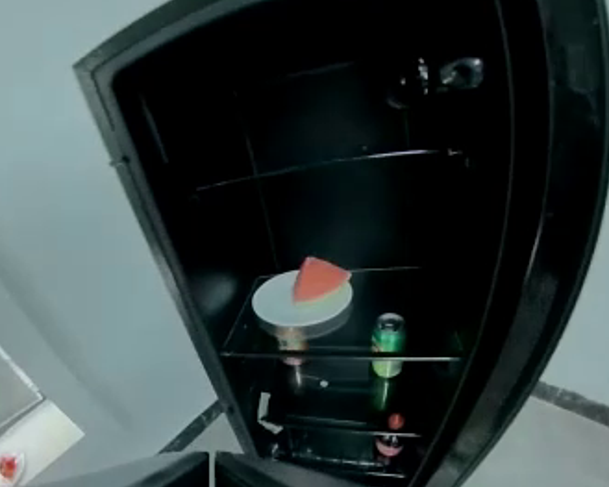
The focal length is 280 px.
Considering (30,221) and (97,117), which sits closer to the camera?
(97,117)

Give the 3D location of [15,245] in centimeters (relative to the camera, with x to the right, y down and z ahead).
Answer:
(-56.3, -3.8, 38.0)

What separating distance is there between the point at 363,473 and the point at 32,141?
3.567 feet

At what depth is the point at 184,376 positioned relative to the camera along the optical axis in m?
0.755

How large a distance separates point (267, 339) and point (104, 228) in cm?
47.1

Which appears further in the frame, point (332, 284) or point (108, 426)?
point (108, 426)

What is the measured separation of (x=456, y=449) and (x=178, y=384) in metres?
0.769

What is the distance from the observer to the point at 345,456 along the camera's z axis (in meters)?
0.625

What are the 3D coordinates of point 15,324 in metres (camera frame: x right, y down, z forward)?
(-0.596, 0.135, 0.367)

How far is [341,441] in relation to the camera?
24.61 inches

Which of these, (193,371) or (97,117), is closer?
(97,117)

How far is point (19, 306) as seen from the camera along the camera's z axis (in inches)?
14.88

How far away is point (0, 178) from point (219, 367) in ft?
1.860

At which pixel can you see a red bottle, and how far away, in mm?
[391, 447], 476 mm

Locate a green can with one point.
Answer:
(387,334)

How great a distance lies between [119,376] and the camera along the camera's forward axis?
1.879 ft

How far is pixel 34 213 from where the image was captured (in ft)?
1.357

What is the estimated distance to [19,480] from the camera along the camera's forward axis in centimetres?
29.4

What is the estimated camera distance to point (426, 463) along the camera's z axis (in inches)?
14.86
